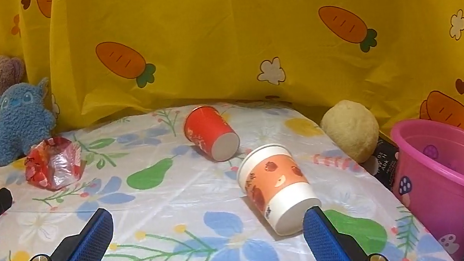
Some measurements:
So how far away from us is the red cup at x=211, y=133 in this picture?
36.1 cm.

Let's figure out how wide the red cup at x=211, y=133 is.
6.0 cm.

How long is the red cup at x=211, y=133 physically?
10.2 cm.

